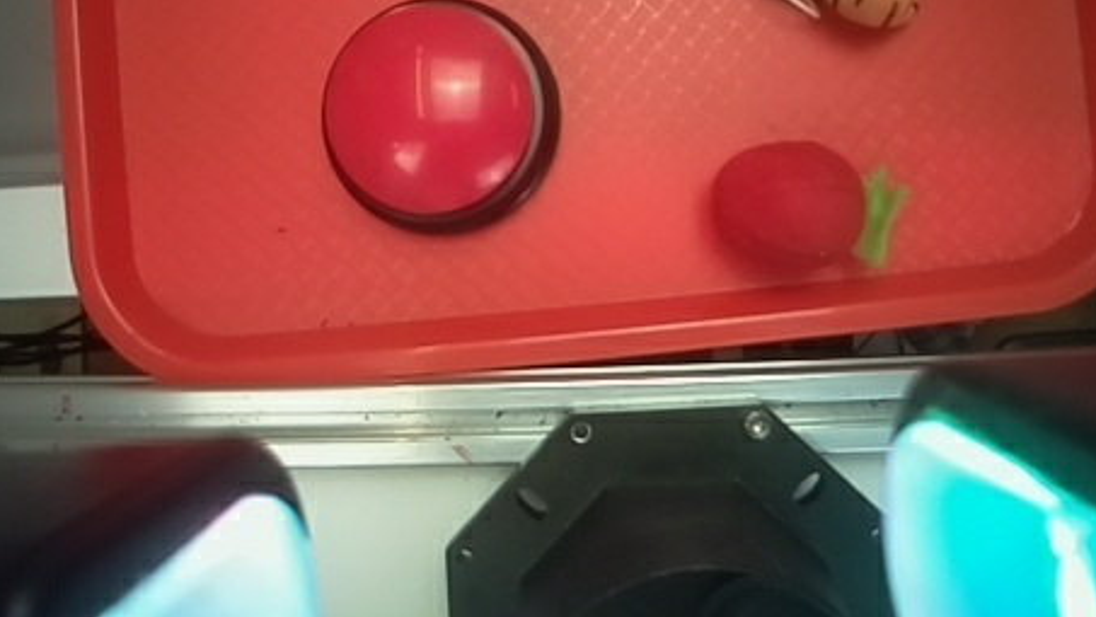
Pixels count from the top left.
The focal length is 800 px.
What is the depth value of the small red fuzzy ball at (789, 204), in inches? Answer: 10.4in
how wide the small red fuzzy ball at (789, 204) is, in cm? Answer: 5.2cm
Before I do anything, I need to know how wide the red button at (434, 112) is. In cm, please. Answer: 8.2cm
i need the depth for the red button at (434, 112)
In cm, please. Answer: 27.1cm
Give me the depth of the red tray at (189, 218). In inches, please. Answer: 11.9in
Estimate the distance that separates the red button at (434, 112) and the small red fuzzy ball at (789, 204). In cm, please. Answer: 12.3cm
